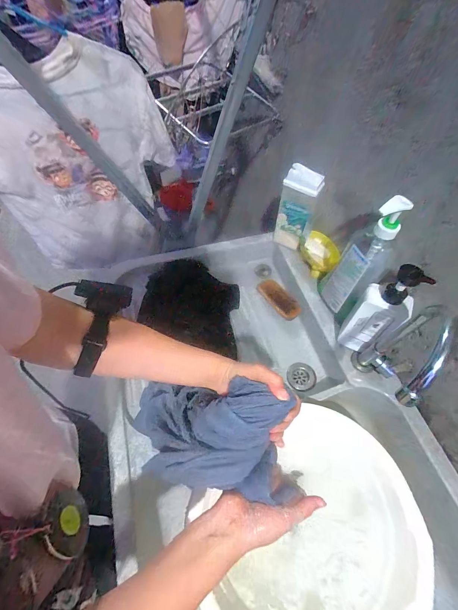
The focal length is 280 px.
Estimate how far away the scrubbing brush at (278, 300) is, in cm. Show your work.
Opposite edges: (262, 280), (296, 317)
Physical size across the line of sight ≈ 13.0 cm
Size in pixels = √((296 - 262)² + (317 - 280)²) = 50 px
Depth = focal length × physical size / size in pixels = 280 × 13.0 / 50 = 72.8 cm
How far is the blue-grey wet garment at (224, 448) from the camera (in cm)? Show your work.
Opposite edges: (139, 404), (294, 404)
Physical size across the line of sight ≈ 22.2 cm
Size in pixels = 294 - 139 = 155 px
Depth = focal length × physical size / size in pixels = 280 × 22.2 / 155 = 40.1 cm
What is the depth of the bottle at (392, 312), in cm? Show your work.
Opposite edges: (417, 266), (353, 351)
Physical size across the line of sight ≈ 20.0 cm
Size in pixels = √((417 - 353)² + (351 - 266)²) = 106 px
Depth = focal length × physical size / size in pixels = 280 × 20.0 / 106 = 52.8 cm
